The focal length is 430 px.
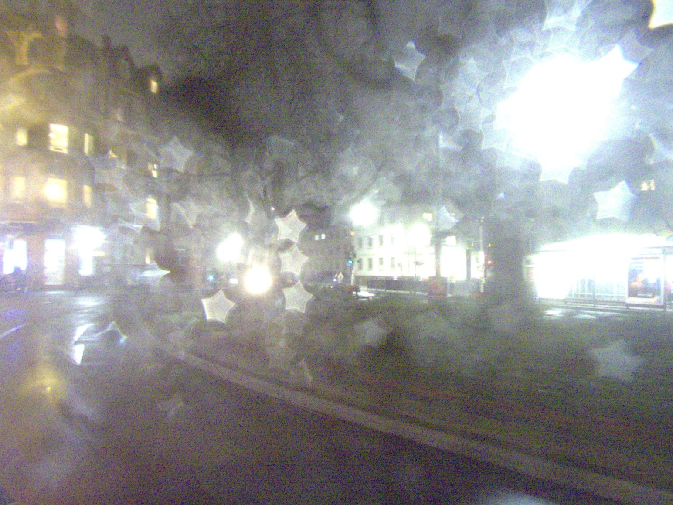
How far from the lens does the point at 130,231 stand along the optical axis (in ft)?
112

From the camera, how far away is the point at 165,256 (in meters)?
37.8

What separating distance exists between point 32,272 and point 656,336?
105 feet

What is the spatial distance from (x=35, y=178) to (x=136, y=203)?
318 inches

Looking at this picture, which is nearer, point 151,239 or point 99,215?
point 99,215

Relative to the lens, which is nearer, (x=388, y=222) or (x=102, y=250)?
(x=102, y=250)

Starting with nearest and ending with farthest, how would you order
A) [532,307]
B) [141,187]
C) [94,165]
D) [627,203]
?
[532,307], [94,165], [141,187], [627,203]

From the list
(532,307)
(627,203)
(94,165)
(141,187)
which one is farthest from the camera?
(627,203)

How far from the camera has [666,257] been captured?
55.4 ft

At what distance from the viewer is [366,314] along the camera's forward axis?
900cm

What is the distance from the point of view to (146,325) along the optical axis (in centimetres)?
1119

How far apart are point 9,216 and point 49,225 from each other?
7.86 feet

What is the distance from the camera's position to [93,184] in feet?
101

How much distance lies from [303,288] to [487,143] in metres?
12.3

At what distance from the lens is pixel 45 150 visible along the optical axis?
27689 mm

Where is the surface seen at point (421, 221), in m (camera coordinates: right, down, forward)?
(10.90, -3.88, 56.83)

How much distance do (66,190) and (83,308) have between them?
52.7 ft

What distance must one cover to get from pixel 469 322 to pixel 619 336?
2.25 metres

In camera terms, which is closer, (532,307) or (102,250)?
(532,307)

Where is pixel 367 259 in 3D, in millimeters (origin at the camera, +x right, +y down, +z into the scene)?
(4400, 964, 63173)

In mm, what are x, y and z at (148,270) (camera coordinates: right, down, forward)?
(-15560, 1432, 35245)

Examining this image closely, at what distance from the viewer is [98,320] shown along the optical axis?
12711 millimetres

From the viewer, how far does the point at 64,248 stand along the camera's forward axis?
93.2 ft
